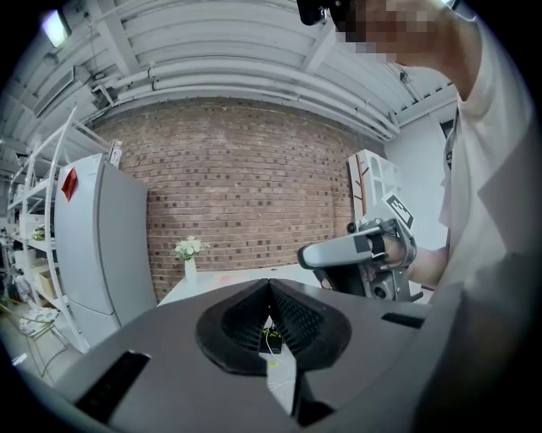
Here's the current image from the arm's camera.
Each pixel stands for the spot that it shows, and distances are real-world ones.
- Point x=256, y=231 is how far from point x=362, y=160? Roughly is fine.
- ~141 cm
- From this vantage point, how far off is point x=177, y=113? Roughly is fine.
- ~95 cm
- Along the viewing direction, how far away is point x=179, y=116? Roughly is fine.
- ~95 cm
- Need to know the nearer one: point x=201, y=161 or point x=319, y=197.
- Point x=201, y=161
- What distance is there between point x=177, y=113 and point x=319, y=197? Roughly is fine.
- ~178 cm
